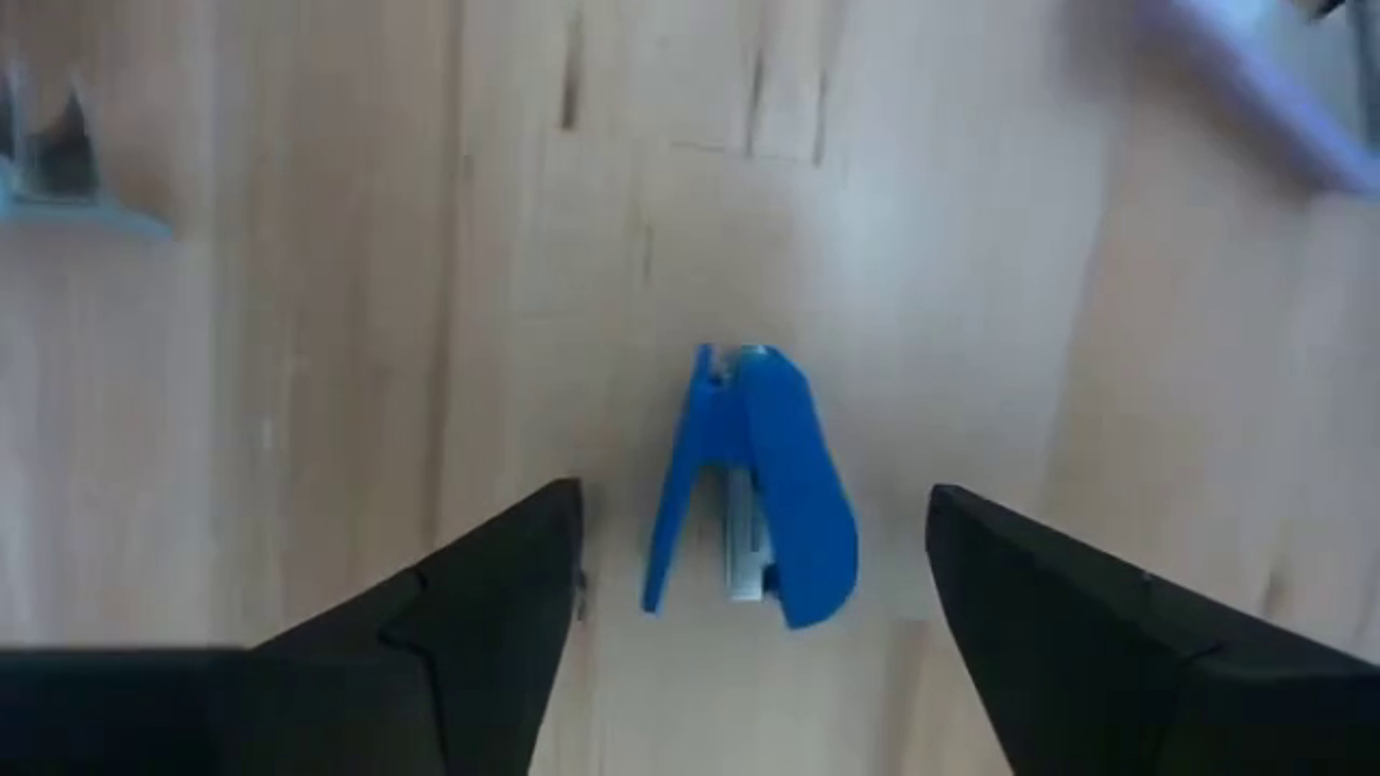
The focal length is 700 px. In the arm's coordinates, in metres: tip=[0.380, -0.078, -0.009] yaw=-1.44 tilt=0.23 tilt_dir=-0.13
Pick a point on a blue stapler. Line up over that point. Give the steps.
Blue stapler: pixel (753, 486)
Spot straight below the gripper: (759, 511)
Error right in the image: about -0.002 m
Error up in the image: about 0.007 m
Image right, in the arm's axes = (cos(yaw), sin(yaw)) = (cos(-1.44), sin(-1.44)) = (0.130, -0.991)
Image up, in the arm's axes = (-sin(yaw), cos(yaw)) = (0.991, 0.130)
Move = error right * image right + error up * image up = -0.002 * (0.130, -0.991) + 0.007 * (0.991, 0.130) = (0.007, 0.003) m
Target = tip + move = (0.380, -0.078) + (0.007, 0.003) = (0.387, -0.075) m
Distance to move = sqrt(0.007^2 + 0.003^2) = 0.008 m
Lined up already (within 0.02 m)? 0.008 < 0.02, so yes
